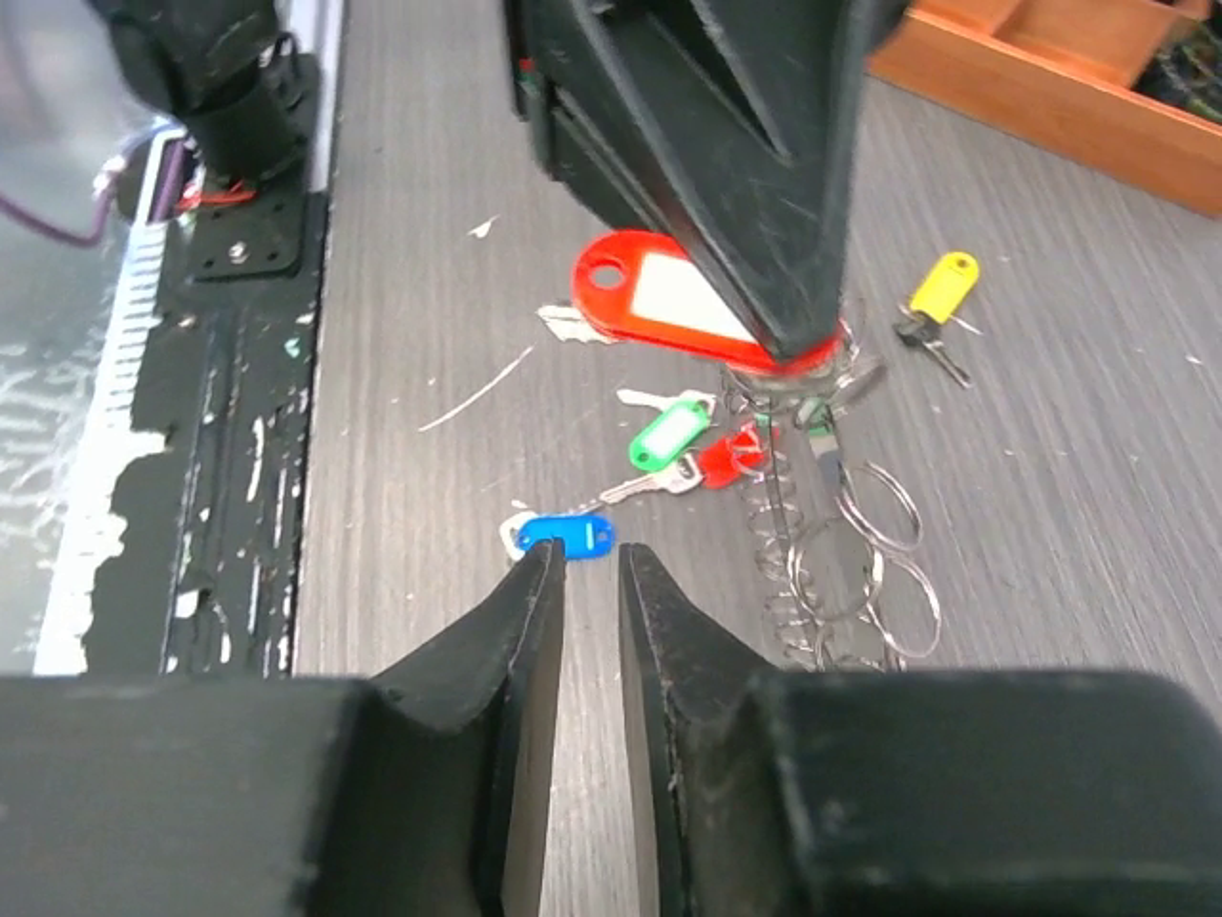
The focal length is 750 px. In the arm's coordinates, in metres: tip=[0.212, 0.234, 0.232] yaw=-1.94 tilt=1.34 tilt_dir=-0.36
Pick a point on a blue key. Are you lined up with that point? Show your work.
Blue key: pixel (587, 535)
Spot straight below the gripper: (602, 722)
Offset right in the picture ≈ -0.008 m
Offset up in the picture ≈ 0.089 m
Picture right, in the arm's axes = (cos(yaw), sin(yaw)) = (cos(-1.94), sin(-1.94)) = (-0.361, -0.933)
Picture up, in the arm's axes = (-sin(yaw), cos(yaw)) = (0.933, -0.361)
Move = offset right × picture right + offset up × picture up = -0.008 × (-0.361, -0.933) + 0.089 × (0.933, -0.361) = (0.086, -0.025) m
New position = tip + move = (0.212, 0.234) + (0.086, -0.025) = (0.298, 0.209) m
Length of the move = √(0.086² + (-0.025)²) = 0.090 m
Lined up (within 0.02 m)? 0.090 ≥ 0.02, so no
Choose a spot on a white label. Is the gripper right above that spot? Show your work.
White label: pixel (673, 295)
Spot straight below the gripper: (602, 722)
Offset right in the picture ≈ 0.016 m
Offset up in the picture ≈ 0.036 m
Picture right, in the arm's axes = (cos(yaw), sin(yaw)) = (cos(-1.94), sin(-1.94)) = (-0.361, -0.933)
Picture up, in the arm's axes = (-sin(yaw), cos(yaw)) = (0.933, -0.361)
Move = offset right × picture right + offset up × picture up = 0.016 × (-0.361, -0.933) + 0.036 × (0.933, -0.361) = (0.028, -0.028) m
New position = tip + move = (0.212, 0.234) + (0.028, -0.028) = (0.240, 0.206) m
Length of the move = √(0.028² + (-0.028)²) = 0.040 m
Lined up (within 0.02 m)? 0.040 ≥ 0.02, so no
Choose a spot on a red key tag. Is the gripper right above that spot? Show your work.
Red key tag: pixel (736, 453)
Spot straight below the gripper: (602, 722)
Offset right in the picture ≈ 0.070 m
Offset up in the picture ≈ 0.132 m
Picture right, in the arm's axes = (cos(yaw), sin(yaw)) = (cos(-1.94), sin(-1.94)) = (-0.361, -0.933)
Picture up, in the arm's axes = (-sin(yaw), cos(yaw)) = (0.933, -0.361)
Move = offset right × picture right + offset up × picture up = 0.070 × (-0.361, -0.933) + 0.132 × (0.933, -0.361) = (0.098, -0.113) m
New position = tip + move = (0.212, 0.234) + (0.098, -0.113) = (0.310, 0.121) m
Length of the move = √(0.098² + (-0.113)²) = 0.150 m
Lined up (within 0.02 m)? 0.150 ≥ 0.02, so no
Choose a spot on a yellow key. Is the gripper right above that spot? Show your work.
Yellow key: pixel (951, 277)
Spot straight below the gripper: (602, 722)
Offset right in the picture ≈ 0.200 m
Offset up in the picture ≈ 0.238 m
Picture right, in the arm's axes = (cos(yaw), sin(yaw)) = (cos(-1.94), sin(-1.94)) = (-0.361, -0.933)
Picture up, in the arm's axes = (-sin(yaw), cos(yaw)) = (0.933, -0.361)
Move = offset right × picture right + offset up × picture up = 0.200 × (-0.361, -0.933) + 0.238 × (0.933, -0.361) = (0.150, -0.273) m
New position = tip + move = (0.212, 0.234) + (0.150, -0.273) = (0.362, -0.039) m
Length of the move = √(0.150² + (-0.273)²) = 0.311 m
Lined up (within 0.02 m)? 0.311 ≥ 0.02, so no
